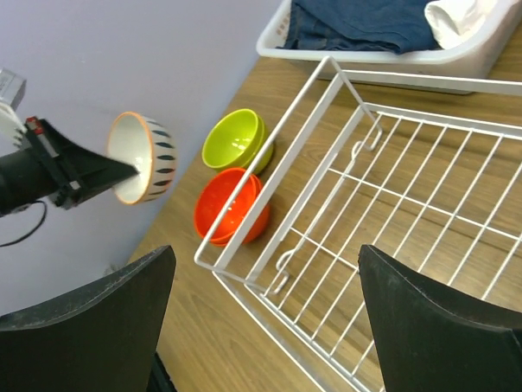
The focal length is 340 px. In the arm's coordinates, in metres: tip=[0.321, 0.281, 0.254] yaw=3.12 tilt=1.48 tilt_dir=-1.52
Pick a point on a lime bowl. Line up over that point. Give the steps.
Lime bowl: at (235, 139)
Going straight down, the gripper lands at: (424, 344)
Error right in the image ≈ -0.215 m
Error up in the image ≈ 0.346 m
Image right, in the arm's axes = (cos(yaw), sin(yaw)) = (cos(3.12), sin(3.12)) = (-1.000, 0.022)
Image up, in the arm's axes = (-sin(yaw), cos(yaw)) = (-0.022, -1.000)
Move = error right × image right + error up × image up = -0.215 × (-1.000, 0.022) + 0.346 × (-0.022, -1.000) = (0.207, -0.351) m
Goal = tip + move = (0.321, 0.281) + (0.207, -0.351) = (0.528, -0.070) m
Distance to move = √(0.207² + (-0.351)²) = 0.407 m
Already lined up (within 0.02 m)? 0.407 ≥ 0.02, so no
